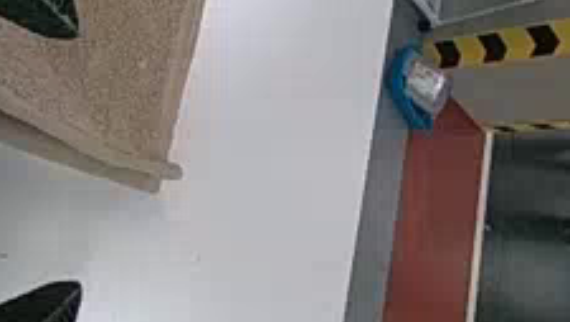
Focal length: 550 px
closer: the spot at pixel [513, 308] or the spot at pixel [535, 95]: The spot at pixel [535, 95]
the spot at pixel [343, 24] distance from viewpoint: 1.5 ft
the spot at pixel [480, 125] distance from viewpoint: 9.3 ft
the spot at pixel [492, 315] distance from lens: 10.0 ft
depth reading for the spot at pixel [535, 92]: 7.7 ft
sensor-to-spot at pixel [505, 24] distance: 7.0 ft
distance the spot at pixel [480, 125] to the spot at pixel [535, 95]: 1.5 ft
